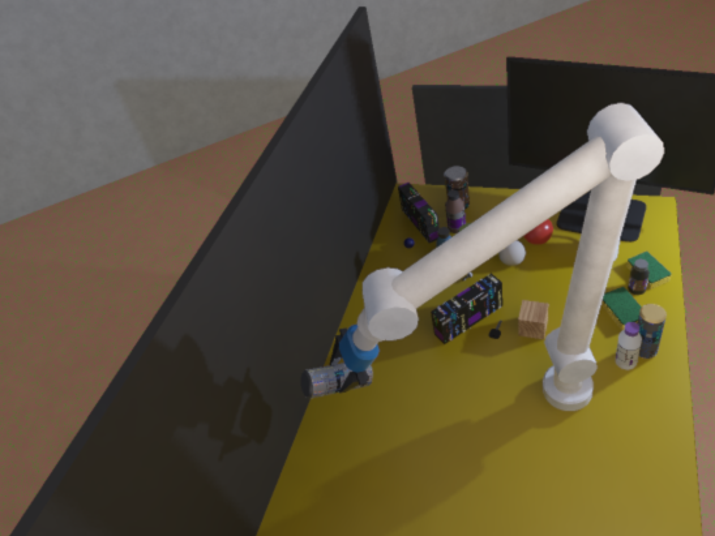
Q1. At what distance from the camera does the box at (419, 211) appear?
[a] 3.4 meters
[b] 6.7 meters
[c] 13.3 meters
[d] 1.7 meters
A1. d

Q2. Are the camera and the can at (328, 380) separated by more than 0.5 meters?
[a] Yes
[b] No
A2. a

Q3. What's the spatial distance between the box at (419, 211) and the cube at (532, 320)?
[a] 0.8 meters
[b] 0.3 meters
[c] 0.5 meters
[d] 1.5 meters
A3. c

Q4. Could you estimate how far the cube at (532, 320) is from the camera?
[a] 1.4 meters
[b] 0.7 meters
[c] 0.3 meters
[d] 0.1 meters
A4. a

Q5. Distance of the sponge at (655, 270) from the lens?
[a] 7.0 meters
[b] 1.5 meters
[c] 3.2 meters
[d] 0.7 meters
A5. b

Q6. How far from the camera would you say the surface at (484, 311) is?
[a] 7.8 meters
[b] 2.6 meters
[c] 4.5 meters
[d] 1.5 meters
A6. d

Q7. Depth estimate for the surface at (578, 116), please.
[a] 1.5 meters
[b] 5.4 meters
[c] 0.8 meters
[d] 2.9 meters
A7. a

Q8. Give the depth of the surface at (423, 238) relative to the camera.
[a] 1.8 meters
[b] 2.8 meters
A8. a

